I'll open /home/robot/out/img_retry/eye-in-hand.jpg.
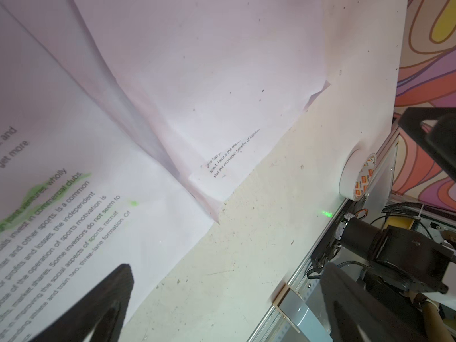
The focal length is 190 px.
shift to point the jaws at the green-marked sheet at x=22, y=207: left: 0.10 m, up: 0.03 m
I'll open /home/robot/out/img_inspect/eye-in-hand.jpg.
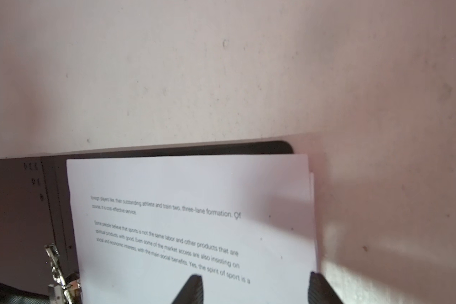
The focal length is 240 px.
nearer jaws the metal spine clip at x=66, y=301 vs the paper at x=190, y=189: the paper
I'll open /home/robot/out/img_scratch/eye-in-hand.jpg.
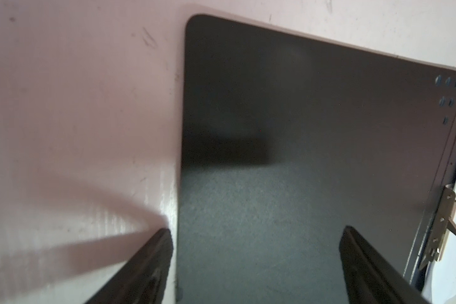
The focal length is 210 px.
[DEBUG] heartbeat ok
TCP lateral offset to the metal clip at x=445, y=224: right: 0.20 m
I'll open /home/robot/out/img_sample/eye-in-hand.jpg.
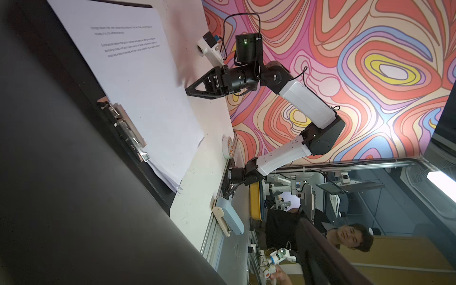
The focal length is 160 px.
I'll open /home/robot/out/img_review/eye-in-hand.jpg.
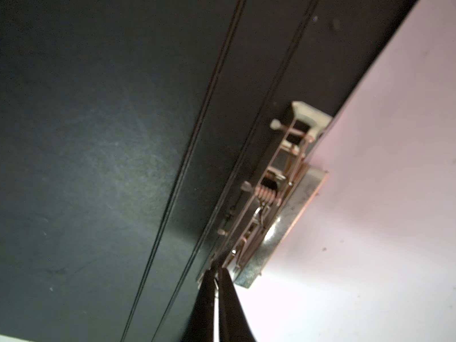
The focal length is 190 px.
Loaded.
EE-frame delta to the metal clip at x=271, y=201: right: 0.02 m, up: 0.04 m, forward: 0.01 m
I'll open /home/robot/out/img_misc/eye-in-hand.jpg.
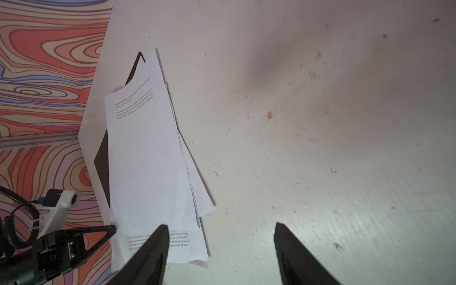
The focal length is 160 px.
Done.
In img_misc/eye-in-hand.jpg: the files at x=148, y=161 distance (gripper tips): 0.30 m
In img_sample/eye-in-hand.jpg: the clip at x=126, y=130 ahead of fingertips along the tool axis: 0.15 m
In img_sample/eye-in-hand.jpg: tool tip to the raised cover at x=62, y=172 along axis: 0.07 m
